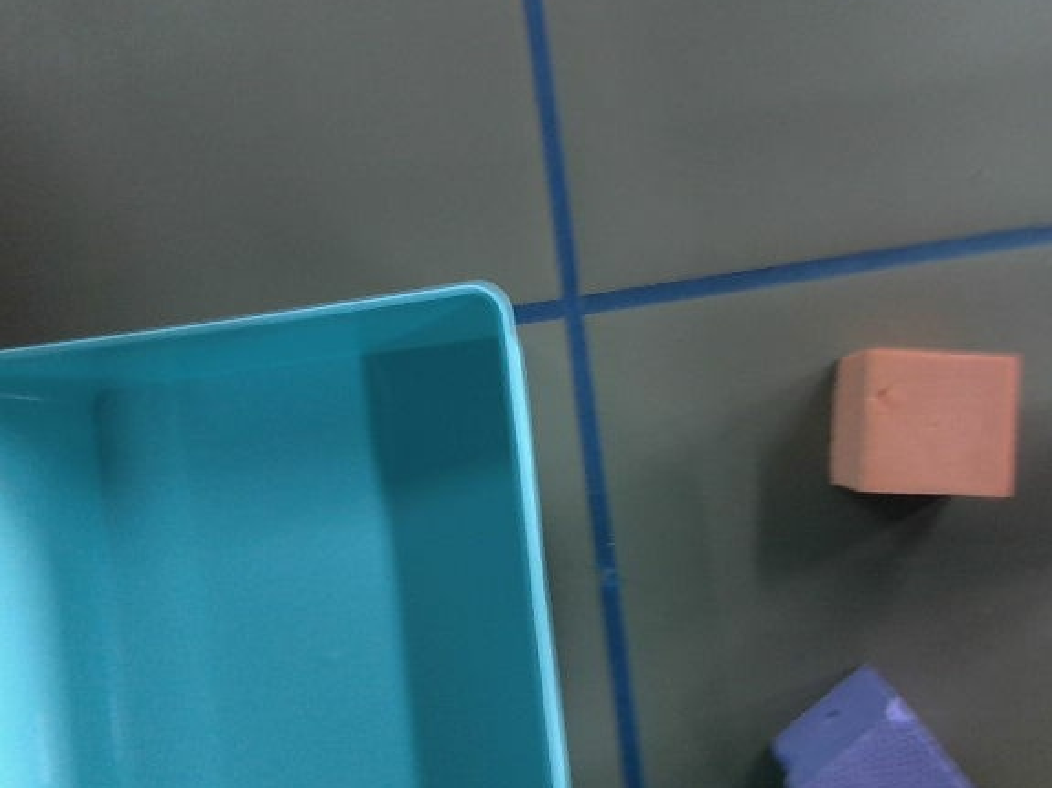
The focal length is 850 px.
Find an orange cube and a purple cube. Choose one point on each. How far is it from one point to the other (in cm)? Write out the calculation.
Orange cube: at (924, 421), depth ≈ 36.4 cm
Purple cube: at (860, 759), depth ≈ 36.3 cm
Difference in the image plane ≈ 14.7 cm
Depth difference = 36.4 - 36.3 = 0.1 cm
Straight-line distance = sqrt(difference in the image plane^2 + depth difference^2) = sqrt(14.7^2 + 0.1^2) = 14.7 cm
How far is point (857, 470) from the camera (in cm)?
37.4
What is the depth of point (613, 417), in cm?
42.7
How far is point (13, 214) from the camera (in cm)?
44.1
